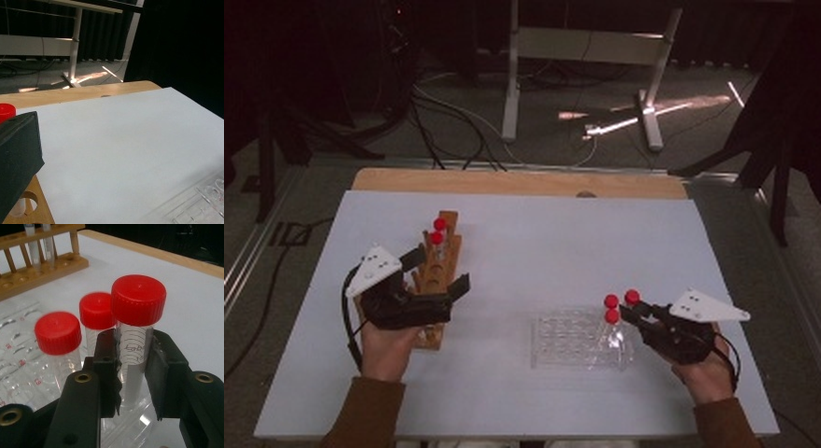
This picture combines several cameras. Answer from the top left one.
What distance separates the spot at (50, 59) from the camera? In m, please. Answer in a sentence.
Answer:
The camera sees the spot at (50, 59) at a depth of 2.27 m.
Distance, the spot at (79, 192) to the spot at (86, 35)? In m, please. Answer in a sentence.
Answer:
The distance from the spot at (79, 192) to the spot at (86, 35) is 2.25 m.
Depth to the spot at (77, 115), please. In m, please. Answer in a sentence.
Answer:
Measured from the camera, the spot at (77, 115) is 0.43 m away.
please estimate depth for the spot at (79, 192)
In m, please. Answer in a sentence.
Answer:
The spot at (79, 192) lies at roughly 0.28 m from the camera.
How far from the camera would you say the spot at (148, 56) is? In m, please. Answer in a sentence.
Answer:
The distance between the lens and the spot at (148, 56) is 1.56 m.
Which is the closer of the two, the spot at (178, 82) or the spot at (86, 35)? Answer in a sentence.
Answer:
Comparing the spot at (178, 82) and the spot at (86, 35), the smaller distance from the camera belongs to the spot at (178, 82).
